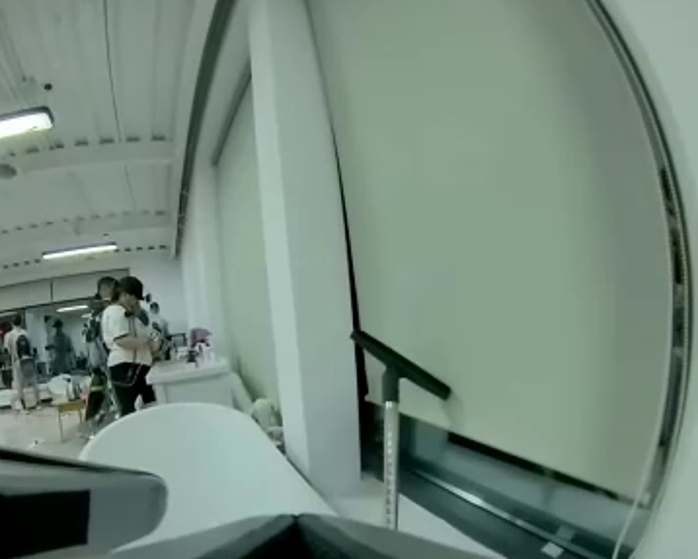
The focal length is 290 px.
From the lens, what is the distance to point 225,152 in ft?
7.501

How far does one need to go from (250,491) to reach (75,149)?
128.02 inches

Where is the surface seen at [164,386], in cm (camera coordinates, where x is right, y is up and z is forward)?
(-107.0, -57.8, 141.2)

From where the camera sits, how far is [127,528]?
2.39 inches

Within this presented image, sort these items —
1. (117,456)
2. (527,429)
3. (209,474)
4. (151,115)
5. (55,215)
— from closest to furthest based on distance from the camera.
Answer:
(527,429)
(117,456)
(209,474)
(151,115)
(55,215)

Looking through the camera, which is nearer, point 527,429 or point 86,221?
point 527,429

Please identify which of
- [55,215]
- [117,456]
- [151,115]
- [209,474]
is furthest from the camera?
[55,215]

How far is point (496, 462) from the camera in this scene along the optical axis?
814 mm

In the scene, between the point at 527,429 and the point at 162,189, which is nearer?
the point at 527,429

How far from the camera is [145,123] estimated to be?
2.240 meters

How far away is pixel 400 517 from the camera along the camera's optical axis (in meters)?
0.657

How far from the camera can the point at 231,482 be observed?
0.897 metres

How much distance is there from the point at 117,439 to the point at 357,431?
3.075ft

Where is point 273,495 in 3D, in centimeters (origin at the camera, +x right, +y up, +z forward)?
(-23.4, -70.4, 76.7)

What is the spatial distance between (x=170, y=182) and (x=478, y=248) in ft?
12.660

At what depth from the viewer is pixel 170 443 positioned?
3.044 feet

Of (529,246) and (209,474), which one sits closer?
(529,246)

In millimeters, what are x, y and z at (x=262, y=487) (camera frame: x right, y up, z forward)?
(-296, -728, 828)

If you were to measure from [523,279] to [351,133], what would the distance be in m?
0.684

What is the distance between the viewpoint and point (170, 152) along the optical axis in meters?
2.588

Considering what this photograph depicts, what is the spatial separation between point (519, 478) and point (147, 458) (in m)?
1.362

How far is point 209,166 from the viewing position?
2.617 meters

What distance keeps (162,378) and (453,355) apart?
1568mm
